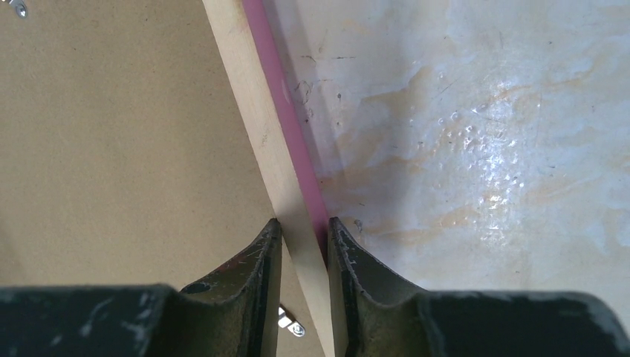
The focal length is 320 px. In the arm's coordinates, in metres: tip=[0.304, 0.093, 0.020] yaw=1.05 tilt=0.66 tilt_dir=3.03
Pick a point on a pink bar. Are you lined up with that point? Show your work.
Pink bar: pixel (283, 102)
Going straight down, the gripper lands at: (306, 224)
Error right in the picture ≈ -0.009 m
Error up in the picture ≈ 0.055 m
Picture right, in the arm's axes = (cos(yaw), sin(yaw)) = (cos(1.05), sin(1.05)) = (0.498, 0.867)
Picture up, in the arm's axes = (-sin(yaw), cos(yaw)) = (-0.867, 0.498)
Move = error right × picture right + error up × picture up = -0.009 × (0.498, 0.867) + 0.055 × (-0.867, 0.498) = (-0.052, 0.020) m
Goal = tip + move = (0.304, 0.093) + (-0.052, 0.020) = (0.252, 0.113) m
Length of the move = √((-0.052)² + 0.020²) = 0.056 m
Lined up (within 0.02 m)? 0.056 ≥ 0.02, so no
